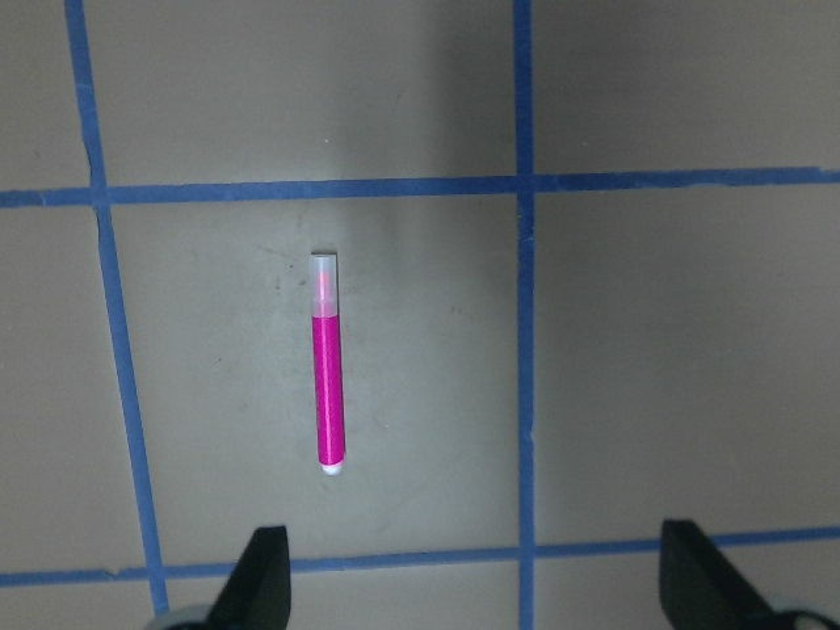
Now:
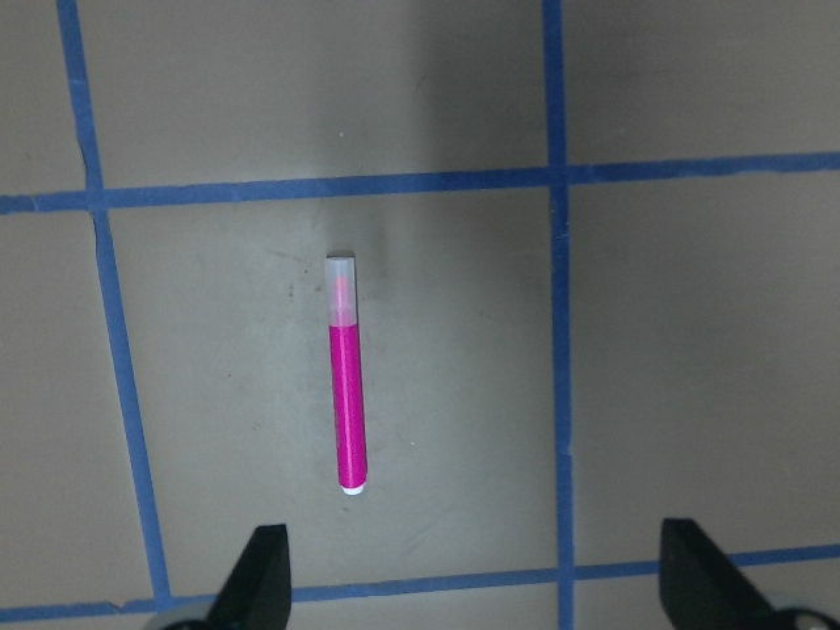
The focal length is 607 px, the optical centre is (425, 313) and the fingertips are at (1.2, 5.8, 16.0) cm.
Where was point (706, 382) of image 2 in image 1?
[659, 377]
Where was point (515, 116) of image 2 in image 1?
[486, 127]
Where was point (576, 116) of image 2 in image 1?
[543, 130]
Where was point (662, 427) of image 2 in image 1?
[617, 417]
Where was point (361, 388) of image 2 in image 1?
[341, 374]
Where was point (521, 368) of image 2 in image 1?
[488, 359]
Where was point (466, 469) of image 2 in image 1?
[436, 452]
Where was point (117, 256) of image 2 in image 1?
[118, 249]
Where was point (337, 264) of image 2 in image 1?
[321, 260]
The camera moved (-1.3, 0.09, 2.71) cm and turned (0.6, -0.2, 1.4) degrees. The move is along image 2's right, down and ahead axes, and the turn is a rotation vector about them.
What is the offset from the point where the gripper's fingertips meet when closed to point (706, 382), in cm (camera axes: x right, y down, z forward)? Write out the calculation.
Same point in image 1: (659, 377)
Lens distortion: small
Corrected for the turn = (659, 377) rotated by (-0.6, 0.2, -1.4) degrees = (663, 378)
Shift in x = 663 - 706 = -43 px
Pixels from centre = 663 - 425 = 238 px
Depth = (focal length × move right - pixels from centre × move ahead) / shift = (607 × (-1.3) - 238 × 2.71) / (-43) = (-789.1 - 644.98) / (-43) = -1434.08 / (-43) = 33.4 cm
Right of the camera = (x - centre x) × depth / focal length = (706 - 425) × 33.4 / 607 = 15.5 cm
Down from the camera = (y - centre y) × depth / focal length = (382 - 313) × 33.4 / 607 = 3.8 cm
From the fingertips = (right, down, depth) - fingertips = (15.5, 3.8, 33.4) - (1.2, 5.8, 16.0) = (14.3, -2.0, 17.4) cm
If I closed now, would that point be between the fingertips? no
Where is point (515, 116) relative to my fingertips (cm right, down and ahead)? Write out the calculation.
Same point in image 1: (486, 127)
Lens distortion: small
Corrected for the turn = (486, 127) rotated by (-0.6, 0.2, -1.4) degrees = (483, 132)
Shift in x = 483 - 515 = -32 px
Pixels from centre = 483 - 425 = 58 px
Depth = (focal length × move right - pixels from centre × move ahead) / shift = (607 × (-1.3) - 58 × 2.71) / (-32) = (-789.1 - 157.18) / (-32) = -946.28 / (-32) = 29.6 cm
Right of the camera = (x - centre x) × depth / focal length = (515 - 425) × 29.6 / 607 = 4.4 cm
Down from the camera = (y - centre y) × depth / focal length = (116 - 313) × 29.6 / 607 = -9.6 cm
From the fingertips = (right, down, depth) - fingertips = (4.4, -9.6, 29.6) - (1.2, 5.8, 16.0) = (3.2, -15.4, 13.6) cm
If I closed now, would that point be between the fingertips? no
